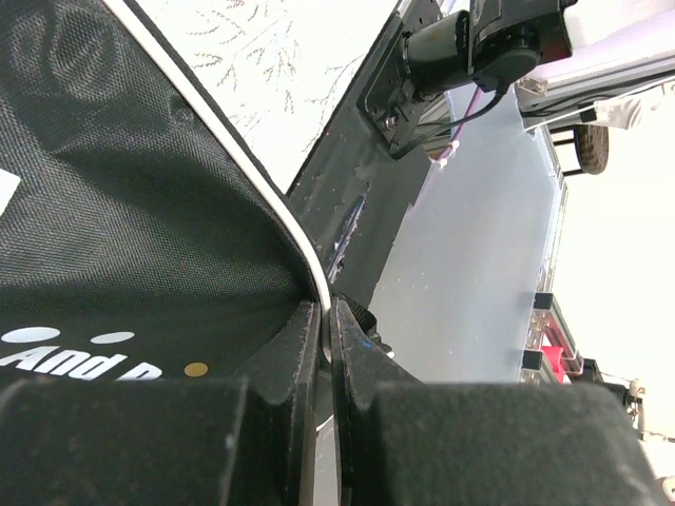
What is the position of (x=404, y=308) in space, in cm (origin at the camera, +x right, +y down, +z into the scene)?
(7.2, 4.9, 39.4)

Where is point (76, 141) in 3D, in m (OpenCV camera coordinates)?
(-0.094, -0.043, 0.151)

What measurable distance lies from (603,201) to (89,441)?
259.3 cm

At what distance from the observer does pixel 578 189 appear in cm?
224.9

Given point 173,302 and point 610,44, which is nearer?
point 173,302

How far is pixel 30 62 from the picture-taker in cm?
15.0

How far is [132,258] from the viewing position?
0.536 ft

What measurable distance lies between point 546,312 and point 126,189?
2.263 ft

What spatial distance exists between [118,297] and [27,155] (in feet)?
0.20

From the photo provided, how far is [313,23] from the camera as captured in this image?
313mm

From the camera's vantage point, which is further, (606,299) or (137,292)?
(606,299)

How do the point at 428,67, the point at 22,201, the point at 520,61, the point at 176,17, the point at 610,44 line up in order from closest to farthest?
the point at 22,201 < the point at 176,17 < the point at 520,61 < the point at 428,67 < the point at 610,44

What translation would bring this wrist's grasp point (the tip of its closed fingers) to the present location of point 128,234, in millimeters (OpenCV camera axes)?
(-78, -27, 12)

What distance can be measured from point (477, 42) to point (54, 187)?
319 millimetres

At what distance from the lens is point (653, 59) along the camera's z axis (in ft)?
1.81

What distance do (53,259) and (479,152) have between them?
501mm

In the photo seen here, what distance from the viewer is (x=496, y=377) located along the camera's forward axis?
557 mm

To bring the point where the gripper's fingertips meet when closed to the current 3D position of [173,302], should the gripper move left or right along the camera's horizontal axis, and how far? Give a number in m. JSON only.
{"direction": "left", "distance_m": 0.064}

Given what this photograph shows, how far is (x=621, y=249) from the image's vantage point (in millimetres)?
2038

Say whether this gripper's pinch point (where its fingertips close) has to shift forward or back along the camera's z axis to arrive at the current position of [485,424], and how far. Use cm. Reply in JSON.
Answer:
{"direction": "back", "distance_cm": 11.7}

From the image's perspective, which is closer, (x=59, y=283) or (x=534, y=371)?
(x=59, y=283)

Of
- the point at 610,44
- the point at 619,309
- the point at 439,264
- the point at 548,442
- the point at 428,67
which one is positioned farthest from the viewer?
the point at 619,309

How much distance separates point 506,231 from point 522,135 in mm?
180

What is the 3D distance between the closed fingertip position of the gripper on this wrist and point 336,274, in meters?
0.17

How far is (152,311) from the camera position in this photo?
17.1 cm

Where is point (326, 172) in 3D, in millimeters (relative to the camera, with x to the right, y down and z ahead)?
(-2, -65, 321)

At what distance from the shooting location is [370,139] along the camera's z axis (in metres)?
0.36
